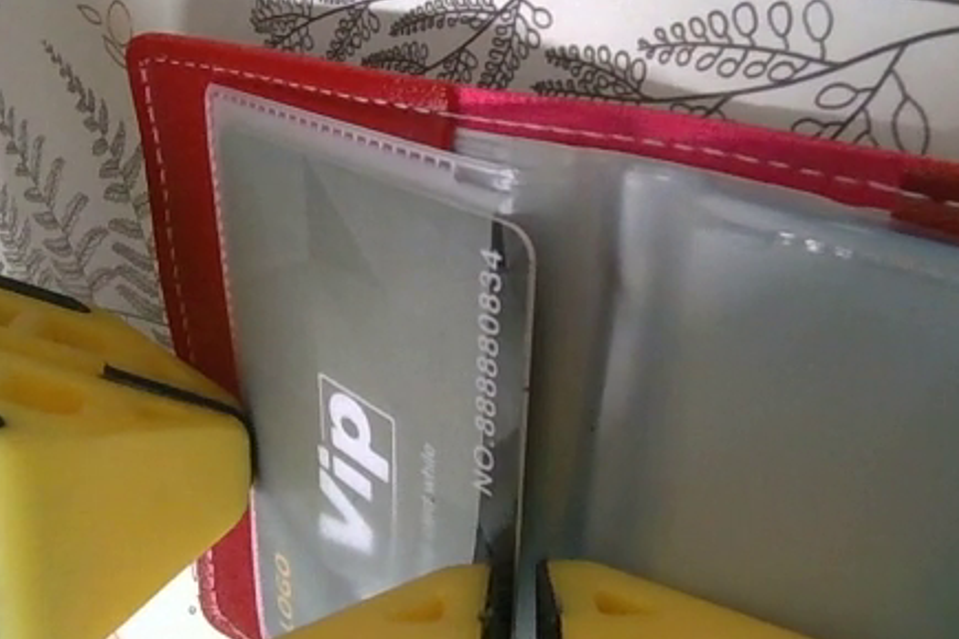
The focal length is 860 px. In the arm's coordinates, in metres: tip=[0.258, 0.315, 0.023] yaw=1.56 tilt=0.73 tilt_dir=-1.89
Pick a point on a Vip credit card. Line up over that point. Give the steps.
Vip credit card: at (380, 406)
Spot straight below the gripper: (520, 600)
Error right in the image: about -0.020 m
Error up in the image: about 0.018 m
Image right, in the arm's axes = (cos(yaw), sin(yaw)) = (cos(1.56), sin(1.56)) = (0.011, 1.000)
Image up, in the arm's axes = (-sin(yaw), cos(yaw)) = (-1.000, 0.011)
Move = error right * image right + error up * image up = -0.020 * (0.011, 1.000) + 0.018 * (-1.000, 0.011) = (-0.018, -0.020) m
Goal = tip + move = (0.258, 0.315) + (-0.018, -0.020) = (0.240, 0.295) m
Length of the move = sqrt((-0.018)^2 + (-0.020)^2) = 0.027 m
Already lined up (within 0.02 m)? 0.027 >= 0.02, so no
